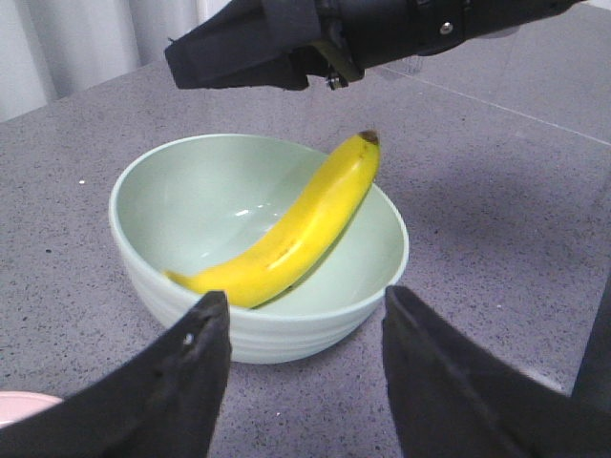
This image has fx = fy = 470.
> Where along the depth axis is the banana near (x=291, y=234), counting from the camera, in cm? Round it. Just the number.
33
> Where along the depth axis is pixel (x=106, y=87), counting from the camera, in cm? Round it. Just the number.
60
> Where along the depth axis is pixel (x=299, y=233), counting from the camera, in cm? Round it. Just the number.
33
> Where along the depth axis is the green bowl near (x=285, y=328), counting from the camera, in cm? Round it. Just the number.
25
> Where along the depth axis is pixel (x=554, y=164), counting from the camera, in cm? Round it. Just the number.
57
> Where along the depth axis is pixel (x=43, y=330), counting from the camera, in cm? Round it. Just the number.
34
